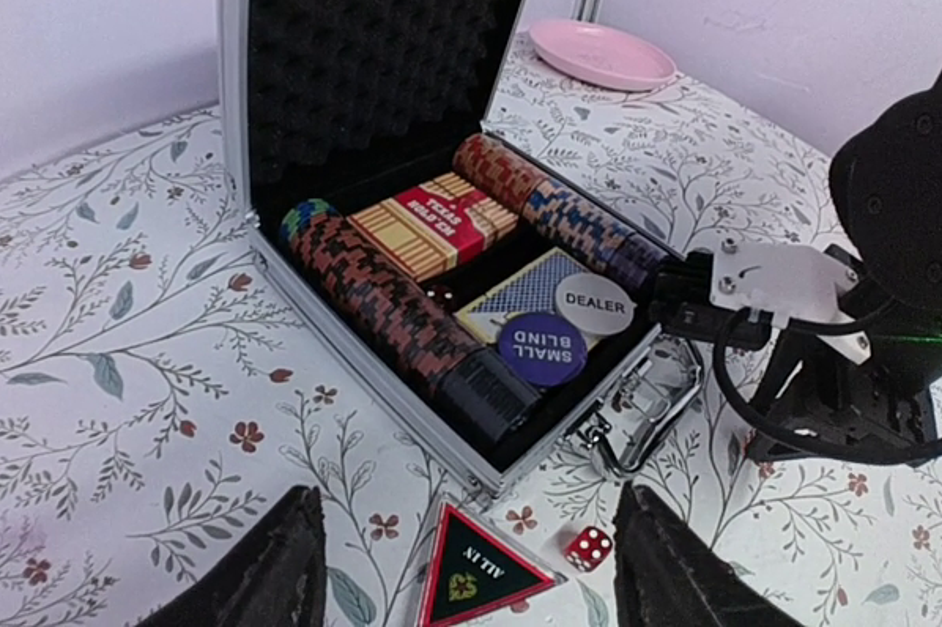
[request] So that the arms' paths don't cross, which object should the right-hand arm in the image handle, the red die at x=588, y=550 or the tan-red card pack at x=435, y=221?
[reply] the red die
[request] To narrow the gap between the red die at x=588, y=550 and the tan-red card pack at x=435, y=221 by nudging only the tan-red card pack at x=435, y=221, which side of the tan-red card pack at x=435, y=221 do you touch, right or left, in the camera's view?
[reply] left
[request] Rebuilding this photo as paper cutout layers, should the tan-red card pack at x=435, y=221 be placed in front of the red die at x=588, y=550?
[reply] no
